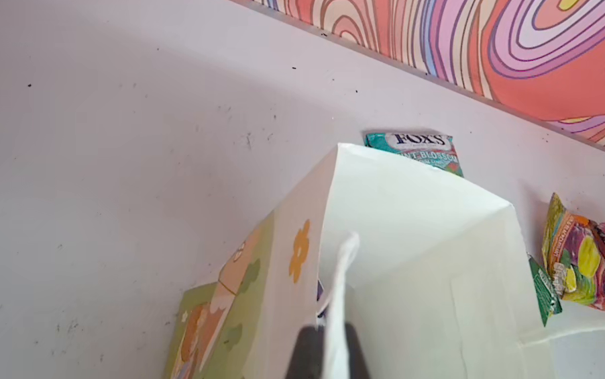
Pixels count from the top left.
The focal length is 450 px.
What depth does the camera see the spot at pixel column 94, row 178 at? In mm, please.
436
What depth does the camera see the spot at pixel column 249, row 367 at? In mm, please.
221
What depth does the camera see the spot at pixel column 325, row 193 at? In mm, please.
205
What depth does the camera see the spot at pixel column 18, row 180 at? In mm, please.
410
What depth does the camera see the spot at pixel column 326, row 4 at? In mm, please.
648
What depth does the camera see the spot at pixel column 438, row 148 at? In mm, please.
591
